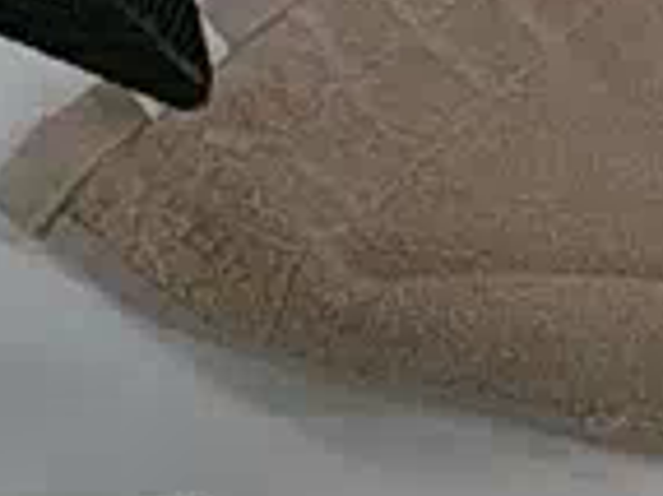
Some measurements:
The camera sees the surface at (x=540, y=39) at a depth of 312 mm.
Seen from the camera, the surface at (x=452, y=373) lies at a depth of 256 mm.
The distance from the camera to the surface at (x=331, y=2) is 295 mm.
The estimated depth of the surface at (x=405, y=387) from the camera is 260 mm.
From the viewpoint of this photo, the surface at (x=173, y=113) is 269 mm away.
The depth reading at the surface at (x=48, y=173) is 255 mm.
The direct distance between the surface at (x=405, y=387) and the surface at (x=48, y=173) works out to 97 mm.
